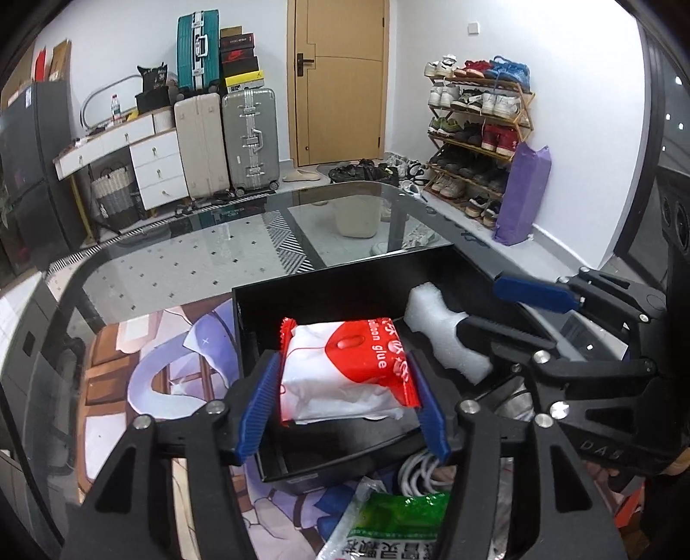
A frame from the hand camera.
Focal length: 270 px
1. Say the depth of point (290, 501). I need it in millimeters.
119
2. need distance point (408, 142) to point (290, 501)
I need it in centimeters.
253.8
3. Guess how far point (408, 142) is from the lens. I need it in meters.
2.111
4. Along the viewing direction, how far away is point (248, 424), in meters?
0.070
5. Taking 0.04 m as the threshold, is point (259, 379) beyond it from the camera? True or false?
True
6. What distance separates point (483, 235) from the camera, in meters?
1.294
